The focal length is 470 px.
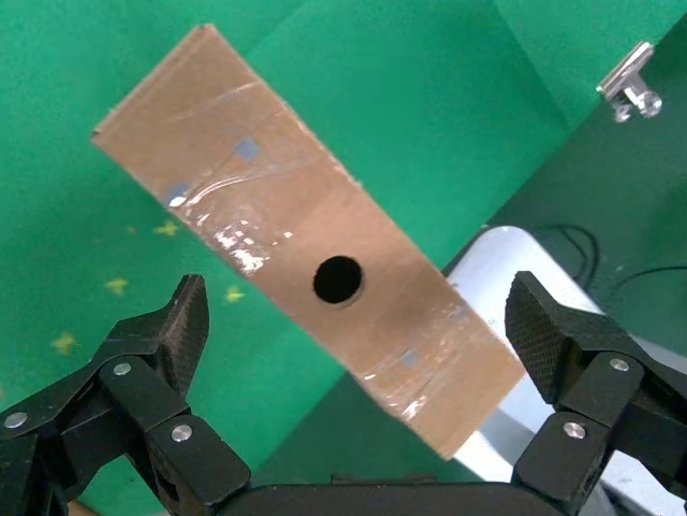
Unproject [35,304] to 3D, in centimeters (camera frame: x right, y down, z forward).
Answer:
(-23.7, 3.6, 34.8)

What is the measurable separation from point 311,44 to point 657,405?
36.7cm

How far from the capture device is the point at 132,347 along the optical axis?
11.3 cm

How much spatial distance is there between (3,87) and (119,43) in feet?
0.28

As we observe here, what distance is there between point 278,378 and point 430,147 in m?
0.26

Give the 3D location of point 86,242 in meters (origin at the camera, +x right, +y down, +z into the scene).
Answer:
(-0.200, -0.012, 0.354)

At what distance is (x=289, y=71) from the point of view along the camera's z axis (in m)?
0.39

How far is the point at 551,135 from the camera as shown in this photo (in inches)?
19.37

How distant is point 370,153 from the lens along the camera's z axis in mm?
424

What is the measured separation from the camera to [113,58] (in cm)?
33.9

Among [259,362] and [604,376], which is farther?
[259,362]

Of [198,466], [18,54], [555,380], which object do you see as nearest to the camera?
[198,466]

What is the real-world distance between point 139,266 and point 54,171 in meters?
0.09

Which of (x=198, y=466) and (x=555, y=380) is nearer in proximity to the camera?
(x=198, y=466)

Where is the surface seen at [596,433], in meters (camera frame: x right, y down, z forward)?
(0.046, 0.032, 0.086)

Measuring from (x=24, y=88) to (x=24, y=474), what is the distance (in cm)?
33.7

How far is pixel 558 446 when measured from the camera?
8.3 centimetres

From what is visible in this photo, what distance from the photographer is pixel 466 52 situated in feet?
1.45

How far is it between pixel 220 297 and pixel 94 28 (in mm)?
225

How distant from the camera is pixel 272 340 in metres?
0.43

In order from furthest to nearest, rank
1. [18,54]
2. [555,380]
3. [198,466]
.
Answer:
[18,54]
[555,380]
[198,466]

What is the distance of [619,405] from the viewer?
0.310ft

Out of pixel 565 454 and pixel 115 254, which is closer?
pixel 565 454
